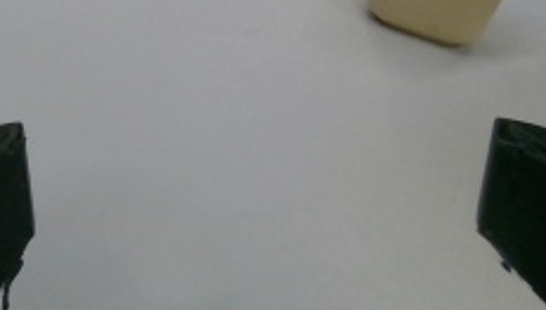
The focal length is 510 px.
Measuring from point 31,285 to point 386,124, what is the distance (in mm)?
197

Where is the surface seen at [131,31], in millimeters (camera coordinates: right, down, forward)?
(-85, -73, 295)

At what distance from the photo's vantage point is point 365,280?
20.6 centimetres

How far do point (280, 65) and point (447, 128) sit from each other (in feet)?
0.328

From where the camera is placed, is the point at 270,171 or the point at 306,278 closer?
the point at 306,278

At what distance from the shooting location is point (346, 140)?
0.882 feet

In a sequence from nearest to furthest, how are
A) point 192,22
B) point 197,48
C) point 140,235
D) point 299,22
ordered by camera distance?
point 140,235 → point 197,48 → point 192,22 → point 299,22

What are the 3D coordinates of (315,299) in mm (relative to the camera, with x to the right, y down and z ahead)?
(14, 52, 193)

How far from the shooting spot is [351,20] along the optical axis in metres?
0.379

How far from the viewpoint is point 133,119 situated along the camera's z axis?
238 millimetres

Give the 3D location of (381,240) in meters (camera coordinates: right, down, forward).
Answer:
(0.044, 0.035, 0.224)

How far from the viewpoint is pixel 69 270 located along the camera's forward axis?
0.566ft

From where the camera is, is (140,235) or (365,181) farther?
(365,181)

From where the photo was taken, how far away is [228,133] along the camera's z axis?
0.817 ft

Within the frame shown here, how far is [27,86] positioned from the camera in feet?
0.774

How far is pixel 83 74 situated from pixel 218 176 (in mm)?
93

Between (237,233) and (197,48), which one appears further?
(197,48)

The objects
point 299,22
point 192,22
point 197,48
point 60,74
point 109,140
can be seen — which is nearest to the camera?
point 109,140

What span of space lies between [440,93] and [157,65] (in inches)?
6.84

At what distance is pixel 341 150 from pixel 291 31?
11.6cm

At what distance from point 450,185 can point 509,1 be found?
0.303 meters

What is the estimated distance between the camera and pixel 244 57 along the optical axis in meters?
0.304

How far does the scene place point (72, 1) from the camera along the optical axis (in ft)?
0.999
